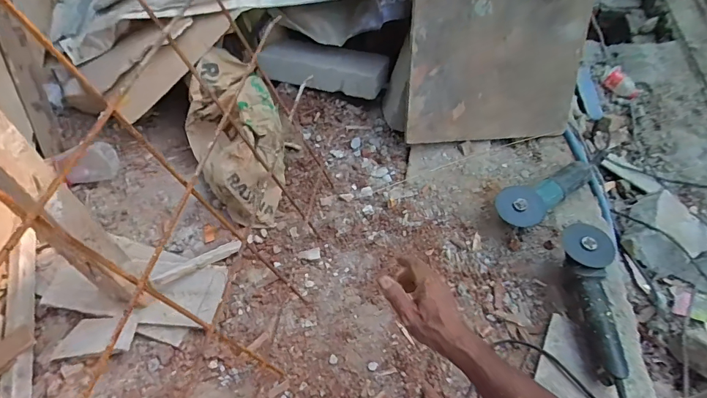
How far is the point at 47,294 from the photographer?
2.812ft

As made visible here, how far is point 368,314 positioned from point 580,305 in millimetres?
390

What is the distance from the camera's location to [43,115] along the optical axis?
1.05 meters

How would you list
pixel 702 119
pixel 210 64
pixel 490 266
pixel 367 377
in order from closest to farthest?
pixel 367 377 < pixel 490 266 < pixel 210 64 < pixel 702 119

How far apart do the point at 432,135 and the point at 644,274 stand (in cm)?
57.6

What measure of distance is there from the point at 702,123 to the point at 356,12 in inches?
38.85

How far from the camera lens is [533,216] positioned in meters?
0.89

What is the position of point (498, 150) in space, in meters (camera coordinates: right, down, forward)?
(0.367, -0.123, 1.063)

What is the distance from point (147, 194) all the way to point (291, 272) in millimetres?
439

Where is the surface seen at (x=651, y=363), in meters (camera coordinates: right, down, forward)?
(0.610, 0.337, 0.862)

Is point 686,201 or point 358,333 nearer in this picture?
point 358,333

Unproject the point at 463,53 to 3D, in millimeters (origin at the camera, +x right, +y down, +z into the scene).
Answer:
(259, -342, 989)

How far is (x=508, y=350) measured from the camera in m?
0.80

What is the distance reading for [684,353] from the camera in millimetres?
853

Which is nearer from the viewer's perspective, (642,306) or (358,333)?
(358,333)

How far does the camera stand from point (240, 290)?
2.908ft

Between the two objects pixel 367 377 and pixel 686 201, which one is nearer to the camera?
pixel 367 377

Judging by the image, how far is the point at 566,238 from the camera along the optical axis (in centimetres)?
79.0

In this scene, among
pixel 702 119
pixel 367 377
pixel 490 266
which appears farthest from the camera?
pixel 702 119

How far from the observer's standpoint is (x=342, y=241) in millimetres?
937

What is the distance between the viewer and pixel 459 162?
1.03 metres

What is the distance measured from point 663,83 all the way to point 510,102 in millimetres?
599

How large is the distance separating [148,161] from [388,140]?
0.64 meters
